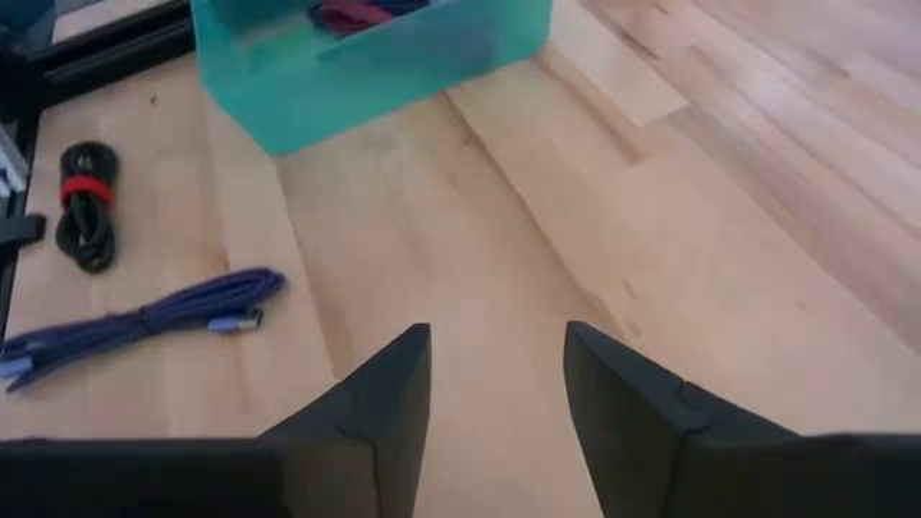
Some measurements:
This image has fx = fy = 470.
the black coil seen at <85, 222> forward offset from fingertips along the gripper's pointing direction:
20.7cm
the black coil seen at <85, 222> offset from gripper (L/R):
26.2cm left
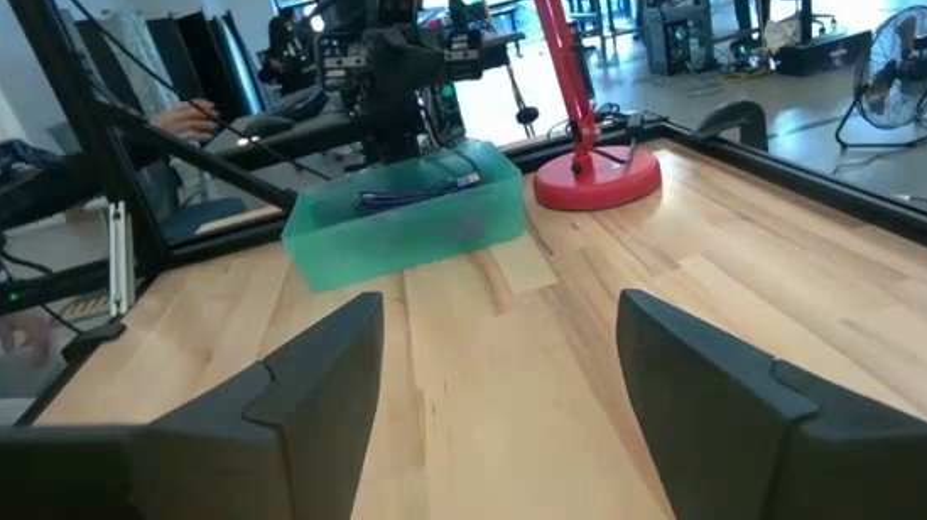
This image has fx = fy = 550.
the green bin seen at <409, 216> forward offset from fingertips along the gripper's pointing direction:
42.4cm
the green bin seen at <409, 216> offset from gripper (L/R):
5.6cm left
